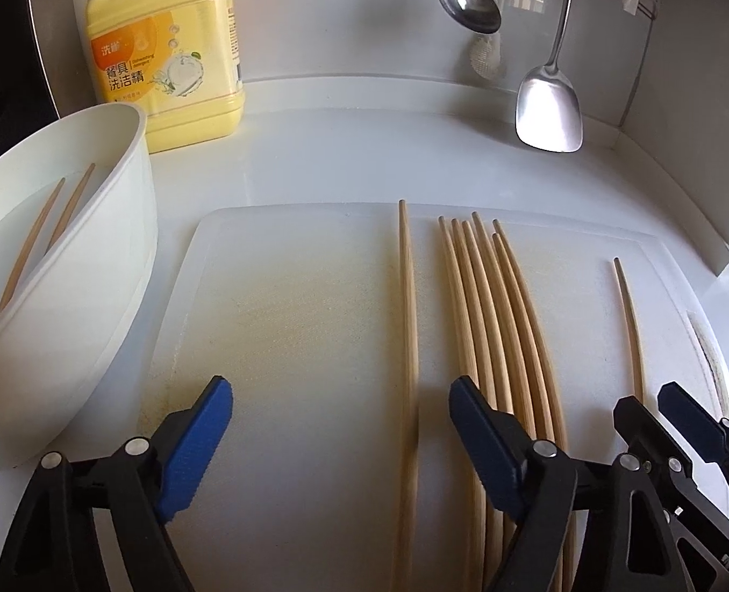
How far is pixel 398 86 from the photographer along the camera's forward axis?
311 mm

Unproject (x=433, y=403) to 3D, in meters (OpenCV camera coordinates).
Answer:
(0.027, 0.042, 0.122)

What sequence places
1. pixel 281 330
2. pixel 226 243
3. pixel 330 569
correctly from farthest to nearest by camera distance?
pixel 226 243 > pixel 281 330 > pixel 330 569

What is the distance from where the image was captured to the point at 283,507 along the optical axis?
0.09 metres

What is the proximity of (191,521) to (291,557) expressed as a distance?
0.04m

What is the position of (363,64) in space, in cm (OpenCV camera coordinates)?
(0.3, -25.3, 29.7)

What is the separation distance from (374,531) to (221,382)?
0.07 meters

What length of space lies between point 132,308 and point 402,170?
0.21 metres

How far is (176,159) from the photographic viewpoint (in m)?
0.24

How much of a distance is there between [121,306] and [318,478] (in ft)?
0.37

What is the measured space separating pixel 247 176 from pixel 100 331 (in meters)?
0.16

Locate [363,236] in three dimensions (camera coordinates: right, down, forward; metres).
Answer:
(-0.001, -0.032, 0.175)

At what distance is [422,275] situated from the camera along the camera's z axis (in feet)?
0.53

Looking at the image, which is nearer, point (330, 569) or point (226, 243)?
point (330, 569)

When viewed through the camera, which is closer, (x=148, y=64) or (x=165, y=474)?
(x=165, y=474)

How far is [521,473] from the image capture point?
0.213ft

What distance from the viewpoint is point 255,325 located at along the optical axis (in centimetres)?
13.7

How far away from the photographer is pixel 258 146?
0.26 meters

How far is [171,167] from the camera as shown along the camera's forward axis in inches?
9.30

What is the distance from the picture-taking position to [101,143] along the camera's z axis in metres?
0.18

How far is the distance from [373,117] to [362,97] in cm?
3.7

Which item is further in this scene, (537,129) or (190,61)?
(537,129)

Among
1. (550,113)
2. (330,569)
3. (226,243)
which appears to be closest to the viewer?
(330,569)
